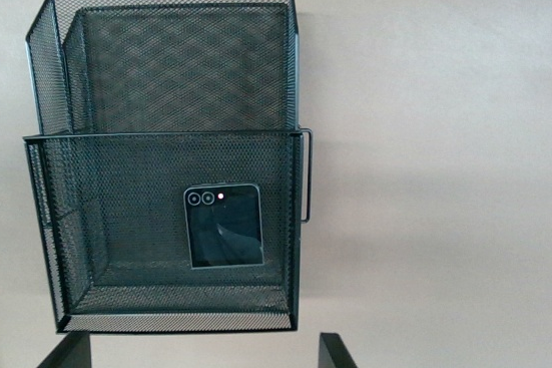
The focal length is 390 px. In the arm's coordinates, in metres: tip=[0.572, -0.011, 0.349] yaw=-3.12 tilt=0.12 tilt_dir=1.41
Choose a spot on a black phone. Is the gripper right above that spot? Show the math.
Black phone: pixel (221, 212)
Spot straight below the gripper: (225, 212)
Error right in the picture ~ -0.003 m
Error up in the picture ~ 0.000 m
Picture right, in the arm's axes = (cos(yaw), sin(yaw)) = (cos(-3.12), sin(-3.12)) = (-1.000, -0.022)
Picture up, in the arm's axes = (-sin(yaw), cos(yaw)) = (0.022, -1.000)
Move = error right * picture right + error up * picture up = -0.003 * (-1.000, -0.022) + 0.000 * (0.022, -1.000) = (0.003, 0.000) m
New position = tip + move = (0.572, -0.011) + (0.003, 0.000) = (0.575, -0.011) m
Length of the move = sqrt(0.003**2 + 0.000**2) = 0.003 m
Lined up (within 0.02 m)? 0.003 < 0.02, so yes
